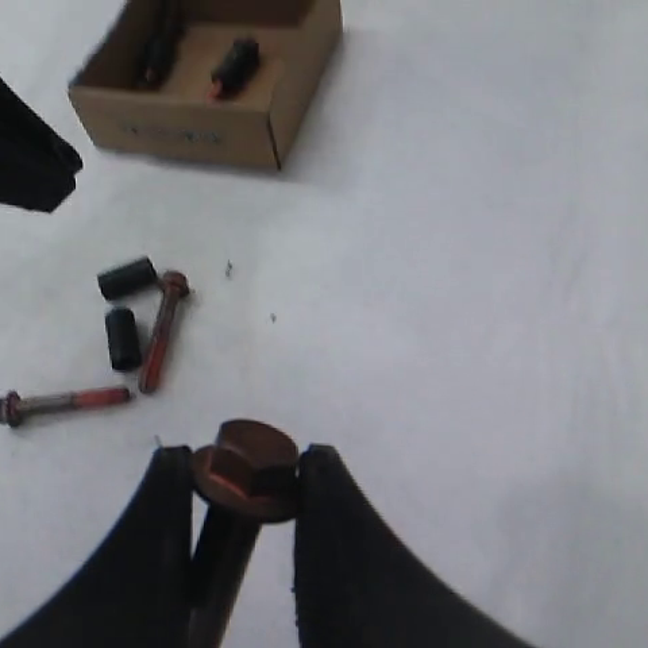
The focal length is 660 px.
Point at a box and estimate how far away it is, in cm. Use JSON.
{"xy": [208, 128], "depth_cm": 43.0}
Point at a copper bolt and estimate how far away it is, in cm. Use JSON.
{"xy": [222, 562], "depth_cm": 10.3}
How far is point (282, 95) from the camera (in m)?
0.416
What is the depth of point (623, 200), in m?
0.375
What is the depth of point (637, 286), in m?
0.345
